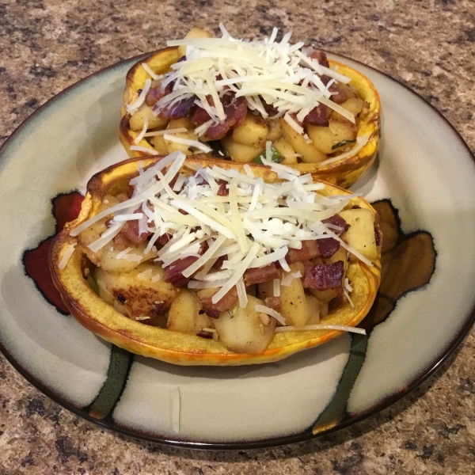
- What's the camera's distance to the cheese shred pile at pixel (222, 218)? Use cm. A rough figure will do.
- The range from the camera to the cheese shred pile at pixel (222, 218) is 37cm.
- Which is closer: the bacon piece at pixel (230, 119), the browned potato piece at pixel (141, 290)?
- Comparing the bacon piece at pixel (230, 119) with the browned potato piece at pixel (141, 290), the nearer to the camera is the browned potato piece.
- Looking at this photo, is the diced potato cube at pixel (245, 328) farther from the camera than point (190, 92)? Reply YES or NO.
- NO
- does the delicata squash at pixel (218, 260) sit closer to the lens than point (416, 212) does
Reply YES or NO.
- YES
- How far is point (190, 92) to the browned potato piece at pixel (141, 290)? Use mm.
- The distance of point (190, 92) from the browned potato piece at pixel (141, 290) is about 133mm.
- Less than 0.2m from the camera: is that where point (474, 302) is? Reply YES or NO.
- NO
